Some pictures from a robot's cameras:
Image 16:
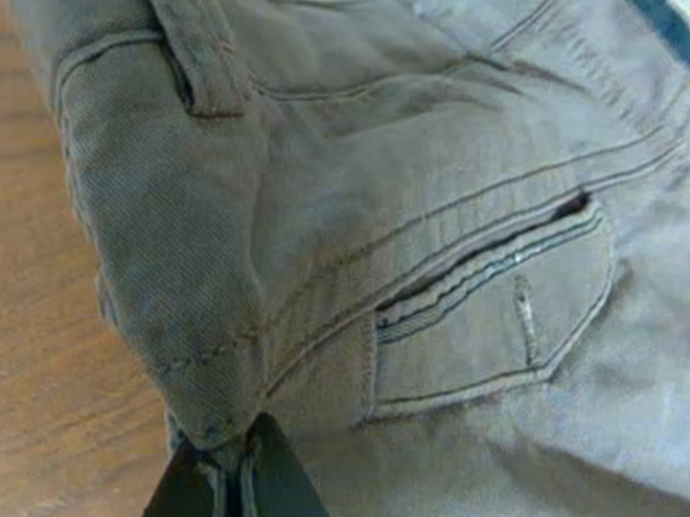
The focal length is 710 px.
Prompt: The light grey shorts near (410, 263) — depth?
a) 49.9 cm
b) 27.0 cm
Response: b

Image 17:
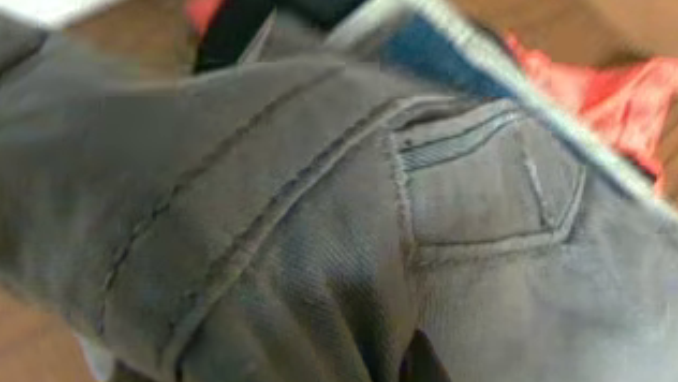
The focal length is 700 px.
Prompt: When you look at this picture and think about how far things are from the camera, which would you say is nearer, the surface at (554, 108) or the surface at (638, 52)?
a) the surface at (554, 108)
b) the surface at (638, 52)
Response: a

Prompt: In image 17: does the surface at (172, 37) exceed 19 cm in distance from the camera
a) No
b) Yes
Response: b

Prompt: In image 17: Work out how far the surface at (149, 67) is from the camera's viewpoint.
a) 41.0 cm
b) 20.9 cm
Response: a

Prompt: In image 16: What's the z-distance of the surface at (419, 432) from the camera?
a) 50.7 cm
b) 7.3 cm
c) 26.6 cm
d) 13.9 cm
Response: c

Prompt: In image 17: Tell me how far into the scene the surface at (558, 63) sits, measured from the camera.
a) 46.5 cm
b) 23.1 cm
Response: a

